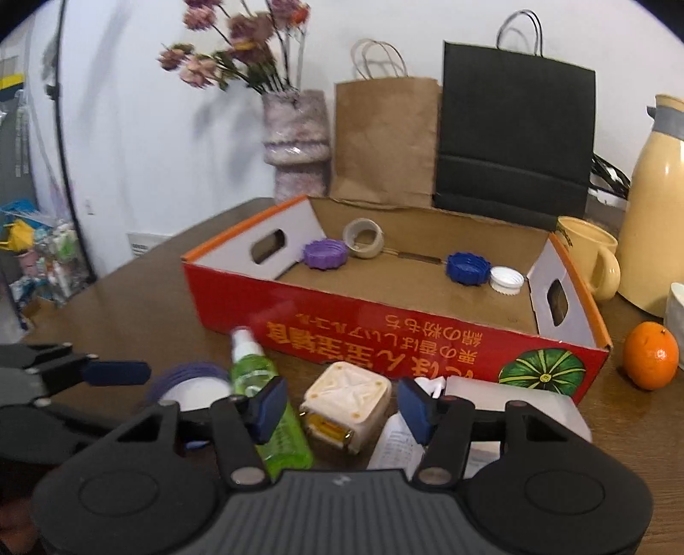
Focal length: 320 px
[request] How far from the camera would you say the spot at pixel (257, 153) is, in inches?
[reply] 27.4 in
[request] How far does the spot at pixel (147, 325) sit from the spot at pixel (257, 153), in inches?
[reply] 22.3 in
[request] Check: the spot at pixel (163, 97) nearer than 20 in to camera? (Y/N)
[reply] N
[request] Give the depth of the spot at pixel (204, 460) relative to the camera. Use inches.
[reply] 6.2 in
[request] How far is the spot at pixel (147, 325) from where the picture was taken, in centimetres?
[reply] 29.6 cm
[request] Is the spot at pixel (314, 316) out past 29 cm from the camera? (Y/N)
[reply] N
